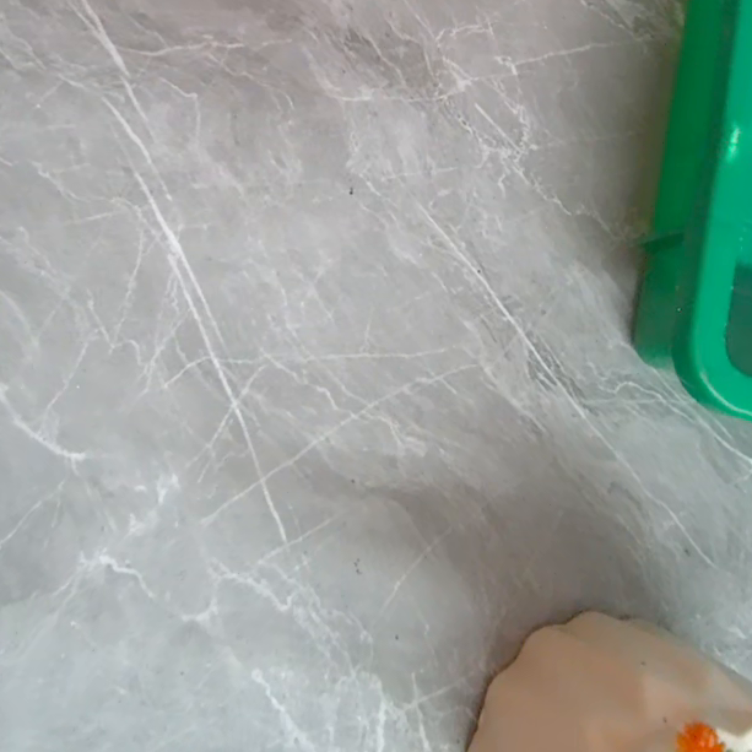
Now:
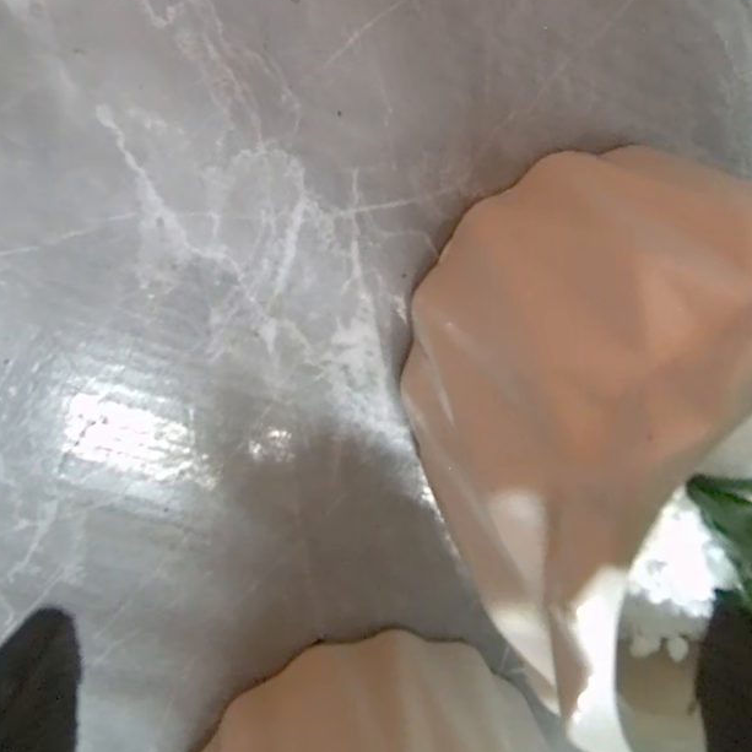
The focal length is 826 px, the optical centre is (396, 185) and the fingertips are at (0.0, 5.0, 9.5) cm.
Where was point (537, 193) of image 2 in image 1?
[526, 666]
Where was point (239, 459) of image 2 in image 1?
out of view
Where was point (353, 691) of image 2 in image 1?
out of view
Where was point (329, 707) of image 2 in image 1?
out of view
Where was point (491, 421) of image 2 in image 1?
out of view
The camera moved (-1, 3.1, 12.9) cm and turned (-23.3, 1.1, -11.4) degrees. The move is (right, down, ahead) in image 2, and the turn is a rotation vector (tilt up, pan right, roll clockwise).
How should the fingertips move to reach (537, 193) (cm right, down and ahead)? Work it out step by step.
Same point in image 1: (526, 666)
Lens distortion: small, but non-square pixels can throw off triangulation
Depth by eye ≈ 16.1 cm
Right of the camera = (x - centre x) · depth / focal length = (537 - 396) · 16.1 / 826 = 2.7 cm
Down from the camera = (y - centre y) · depth / focal length = (193 - 185) · 16.1 / 826 = 0.2 cm
From the fingertips = (right, down, depth) - fingertips = (2.7, 0.2, 16.1) - (0.0, 5.0, 9.5) = (2.7, -4.8, 6.6) cm
Between the fingers? no
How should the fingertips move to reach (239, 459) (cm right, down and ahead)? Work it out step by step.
Same point in image 1: out of view, so can't triangulate
Depth by eye ≈ 17.6 cm
Right of the camera ≈ -3.3 cm
Down from the camera ≈ 5.5 cm
From the fingertips = (right, down, depth) - fingertips = (-3.3, 5.5, 17.6) - (0.0, 5.0, 9.5) = (-3.3, 0.5, 8.1) cm
Between the fingers? no
